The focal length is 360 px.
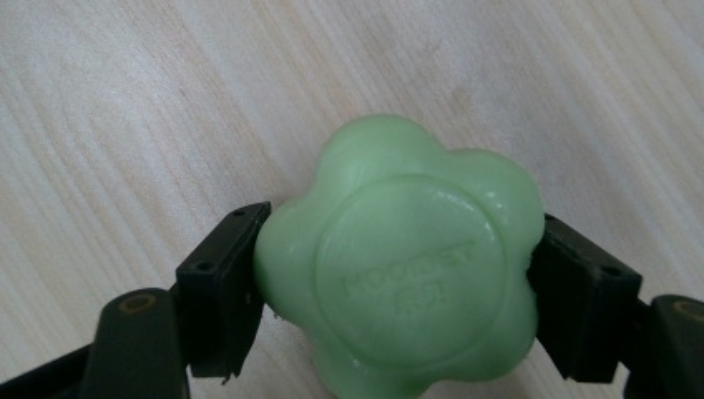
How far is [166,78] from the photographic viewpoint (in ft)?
0.341

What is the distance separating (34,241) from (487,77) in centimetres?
14.3

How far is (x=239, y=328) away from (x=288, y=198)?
0.043 meters

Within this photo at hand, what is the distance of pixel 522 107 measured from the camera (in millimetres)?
106

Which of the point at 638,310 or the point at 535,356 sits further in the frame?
the point at 535,356

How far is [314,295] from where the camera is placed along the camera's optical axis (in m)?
0.064

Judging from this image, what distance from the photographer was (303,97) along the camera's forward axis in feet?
0.345

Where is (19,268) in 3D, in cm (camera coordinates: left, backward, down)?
(9.9, -10.7, 2.1)

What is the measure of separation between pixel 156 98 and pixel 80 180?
3.3cm

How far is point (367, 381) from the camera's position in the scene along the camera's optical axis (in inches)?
2.54

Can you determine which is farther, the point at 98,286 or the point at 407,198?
the point at 98,286

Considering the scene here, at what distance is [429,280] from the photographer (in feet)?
0.205

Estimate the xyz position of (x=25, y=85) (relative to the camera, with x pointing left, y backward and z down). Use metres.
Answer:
(0.093, -0.103, -0.033)

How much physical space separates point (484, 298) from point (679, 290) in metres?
0.094

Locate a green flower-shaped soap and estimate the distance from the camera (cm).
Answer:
[399, 266], 6.2 cm

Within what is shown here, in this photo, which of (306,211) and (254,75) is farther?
(254,75)

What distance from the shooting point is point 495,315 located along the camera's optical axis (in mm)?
64

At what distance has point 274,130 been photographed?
4.16 inches
